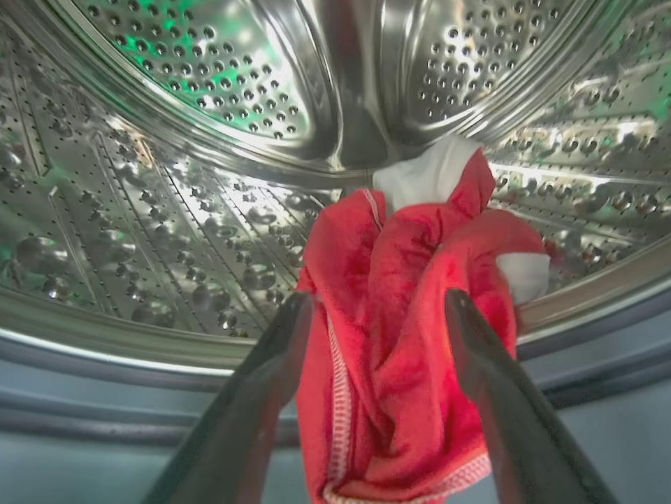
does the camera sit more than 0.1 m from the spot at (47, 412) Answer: Yes
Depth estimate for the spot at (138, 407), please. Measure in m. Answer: Maybe 0.170 m.
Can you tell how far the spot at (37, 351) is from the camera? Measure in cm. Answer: Close to 16.4 cm.
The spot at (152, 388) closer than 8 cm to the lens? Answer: No
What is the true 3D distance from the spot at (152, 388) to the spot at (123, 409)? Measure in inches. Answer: The distance is about 0.5 in.
